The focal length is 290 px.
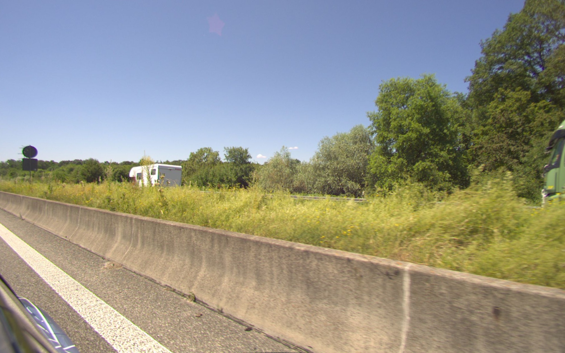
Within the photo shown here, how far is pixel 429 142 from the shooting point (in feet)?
83.7

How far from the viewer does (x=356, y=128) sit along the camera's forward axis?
36.7 meters

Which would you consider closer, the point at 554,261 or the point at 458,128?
the point at 554,261

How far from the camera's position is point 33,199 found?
10815mm

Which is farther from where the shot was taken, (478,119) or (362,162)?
(478,119)

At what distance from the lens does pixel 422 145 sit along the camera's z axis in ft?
84.7

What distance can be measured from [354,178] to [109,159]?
3188 centimetres

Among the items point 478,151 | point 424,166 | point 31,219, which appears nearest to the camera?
point 31,219

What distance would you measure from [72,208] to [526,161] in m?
32.8

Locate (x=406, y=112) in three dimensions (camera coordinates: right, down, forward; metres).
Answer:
(11.86, -5.68, 27.21)

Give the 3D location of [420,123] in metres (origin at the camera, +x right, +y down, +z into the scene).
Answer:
(12.61, -4.45, 25.98)

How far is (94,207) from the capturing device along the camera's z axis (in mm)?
7847

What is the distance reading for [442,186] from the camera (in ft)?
79.3

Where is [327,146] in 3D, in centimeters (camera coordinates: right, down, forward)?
(598, -345, 3577)

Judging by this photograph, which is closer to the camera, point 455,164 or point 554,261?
point 554,261

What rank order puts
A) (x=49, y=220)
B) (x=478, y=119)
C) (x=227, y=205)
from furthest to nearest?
(x=478, y=119)
(x=49, y=220)
(x=227, y=205)

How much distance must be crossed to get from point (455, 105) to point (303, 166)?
17.3m

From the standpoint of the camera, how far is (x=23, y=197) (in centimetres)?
1208

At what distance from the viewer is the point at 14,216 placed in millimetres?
11853

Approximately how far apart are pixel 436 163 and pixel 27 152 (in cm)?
2984

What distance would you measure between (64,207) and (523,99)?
37100 mm

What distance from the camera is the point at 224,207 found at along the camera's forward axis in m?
7.22

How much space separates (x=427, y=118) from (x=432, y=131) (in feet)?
3.92
